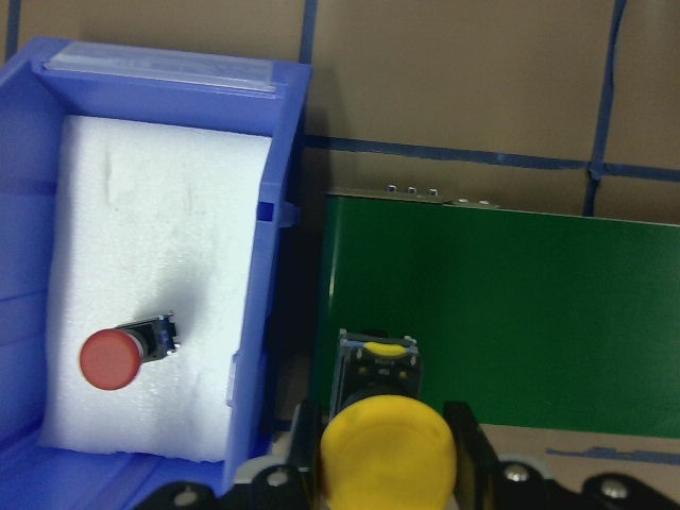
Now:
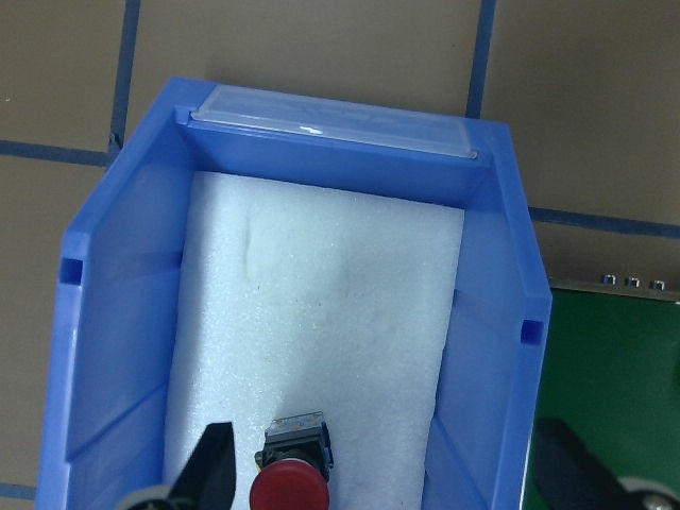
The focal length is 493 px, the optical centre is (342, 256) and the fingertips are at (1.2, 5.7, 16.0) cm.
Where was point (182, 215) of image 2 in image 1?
[53, 152]
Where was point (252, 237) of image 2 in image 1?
[111, 168]
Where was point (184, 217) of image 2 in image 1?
[56, 154]
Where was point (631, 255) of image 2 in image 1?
[443, 178]
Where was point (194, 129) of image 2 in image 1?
[49, 77]
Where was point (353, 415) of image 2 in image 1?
[199, 313]
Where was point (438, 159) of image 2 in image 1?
[248, 94]
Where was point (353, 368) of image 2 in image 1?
[197, 273]
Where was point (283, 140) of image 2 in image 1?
[122, 83]
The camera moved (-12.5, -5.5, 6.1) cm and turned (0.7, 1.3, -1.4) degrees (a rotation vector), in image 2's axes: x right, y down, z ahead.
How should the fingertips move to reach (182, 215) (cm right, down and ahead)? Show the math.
Match in image 1: (53, 152)
Lens distortion: small
Corrected for the turn = (53, 152) rotated by (-0.7, -1.3, 1.4) degrees = (41, 150)
Disparity in x = 41 − 182 = -141 px
Pixels from centre = 41 − 342 = -301 px
Depth = (focal length × move right − pixels from centre × move ahead) ÷ disparity = (493 × (-12.5) − (-301) × 6.1) ÷ (-141) = (-6162.5 − (-1836.1)) ÷ (-141) = -4326.4 ÷ (-141) = 30.7 cm
Right of the camera = (x − centre x) × depth ÷ focal length = (182 − 342) × 30.7 ÷ 493 = -10.0 cm
Down from the camera = (y − centre y) × depth ÷ focal length = (215 − 256) × 30.7 ÷ 493 = -2.6 cm
From the fingertips = (right, down, depth) − fingertips = (-10.0, -2.6, 30.7) − (1.2, 5.7, 16.0) = (-11.2, -8.3, 14.7) cm
Is that point where the fingertips would close? no
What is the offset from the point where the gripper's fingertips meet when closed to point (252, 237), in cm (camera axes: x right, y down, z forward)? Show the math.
Match in image 1: (111, 168)
Lens distortion: small
Corrected for the turn = (111, 168) rotated by (-0.7, -1.3, 1.4) degrees = (100, 167)
Disparity in x = 100 − 252 = -152 px
Pixels from centre = 100 − 342 = -242 px
Depth = (focal length × move right − pixels from centre × move ahead) ÷ disparity = (493 × (-12.5) − (-242) × 6.1) ÷ (-152) = (-6162.5 − (-1476.2)) ÷ (-152) = -4686.3 ÷ (-152) = 30.8 cm
Right of the camera = (x − centre x) × depth ÷ focal length = (252 − 342) × 30.8 ÷ 493 = -5.6 cm
Down from the camera = (y − centre y) × depth ÷ focal length = (237 − 256) × 30.8 ÷ 493 = -1.2 cm
From the fingertips = (right, down, depth) − fingertips = (-5.6, -1.2, 30.8) − (1.2, 5.7, 16.0) = (-6.8, -6.9, 14.8) cm
Is that point where the fingertips would close? no
